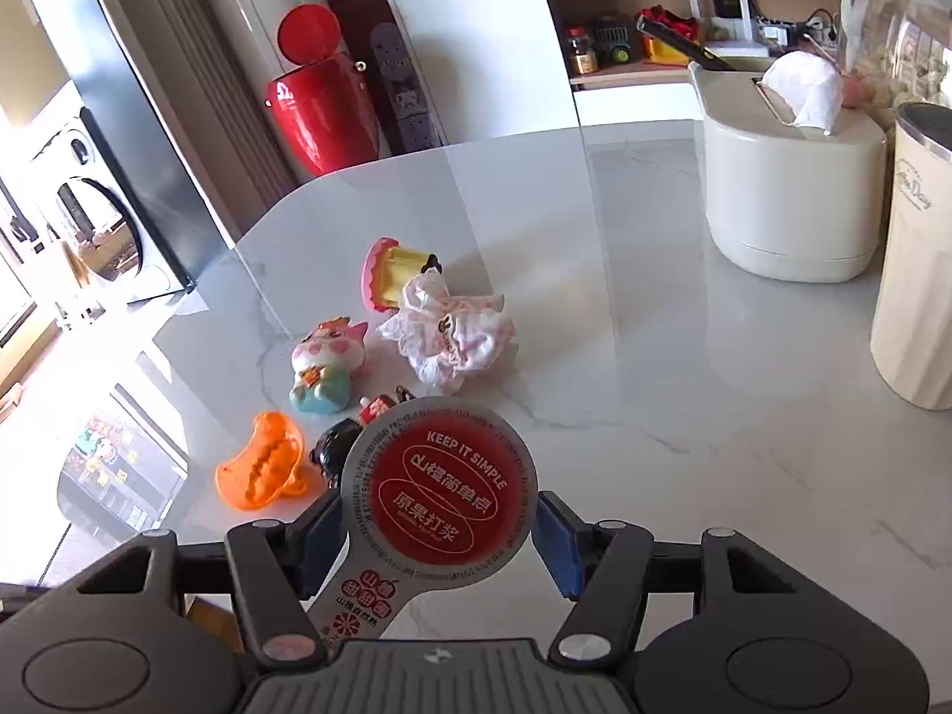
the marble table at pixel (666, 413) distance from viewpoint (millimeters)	218
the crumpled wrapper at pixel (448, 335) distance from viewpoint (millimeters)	274
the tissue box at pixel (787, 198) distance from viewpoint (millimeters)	212
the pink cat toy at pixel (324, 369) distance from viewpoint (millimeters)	297
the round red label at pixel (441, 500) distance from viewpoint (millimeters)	111
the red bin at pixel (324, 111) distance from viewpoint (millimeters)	1150
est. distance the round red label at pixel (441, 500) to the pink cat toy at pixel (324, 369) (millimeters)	202
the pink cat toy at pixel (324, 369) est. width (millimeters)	44
